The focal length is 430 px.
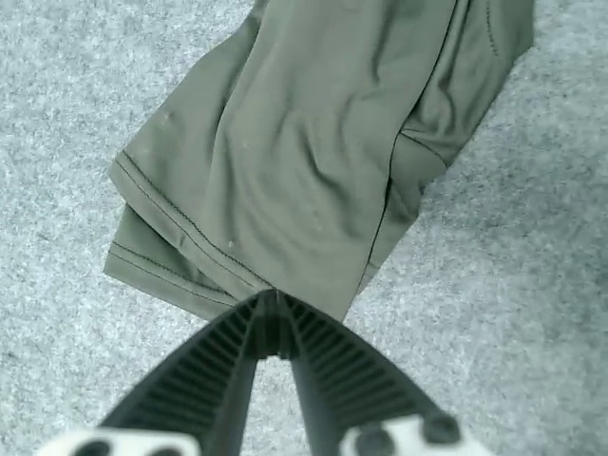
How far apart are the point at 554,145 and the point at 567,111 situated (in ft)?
0.059

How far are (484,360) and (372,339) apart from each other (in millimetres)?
59

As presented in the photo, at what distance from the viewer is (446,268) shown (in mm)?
230

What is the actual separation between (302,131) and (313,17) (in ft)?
0.181

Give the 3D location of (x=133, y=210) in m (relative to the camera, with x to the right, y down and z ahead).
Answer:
(-0.098, -0.011, 0.247)

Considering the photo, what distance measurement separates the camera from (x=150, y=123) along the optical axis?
24.4cm

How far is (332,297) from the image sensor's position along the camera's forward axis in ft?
0.767

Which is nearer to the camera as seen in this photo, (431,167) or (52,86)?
(431,167)

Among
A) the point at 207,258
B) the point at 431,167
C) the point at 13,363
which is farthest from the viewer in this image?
the point at 13,363

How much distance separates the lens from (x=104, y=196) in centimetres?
26.2

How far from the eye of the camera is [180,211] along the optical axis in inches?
9.75

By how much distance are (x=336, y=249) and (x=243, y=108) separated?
91mm

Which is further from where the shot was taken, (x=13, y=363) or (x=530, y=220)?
(x=13, y=363)

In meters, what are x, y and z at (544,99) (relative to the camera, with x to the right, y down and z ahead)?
(0.123, -0.066, 0.219)

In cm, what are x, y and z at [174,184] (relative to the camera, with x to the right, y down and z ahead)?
(-7.4, -2.5, 24.7)

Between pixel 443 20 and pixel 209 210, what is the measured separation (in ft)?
0.508

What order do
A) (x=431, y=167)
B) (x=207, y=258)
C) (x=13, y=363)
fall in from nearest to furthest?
1. (x=431, y=167)
2. (x=207, y=258)
3. (x=13, y=363)

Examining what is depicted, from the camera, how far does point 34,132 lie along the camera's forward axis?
0.268 metres

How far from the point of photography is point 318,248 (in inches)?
9.18

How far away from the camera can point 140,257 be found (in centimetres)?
24.5

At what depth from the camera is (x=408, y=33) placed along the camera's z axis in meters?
0.212

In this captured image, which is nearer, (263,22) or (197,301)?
(263,22)

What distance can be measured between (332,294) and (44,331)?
186mm
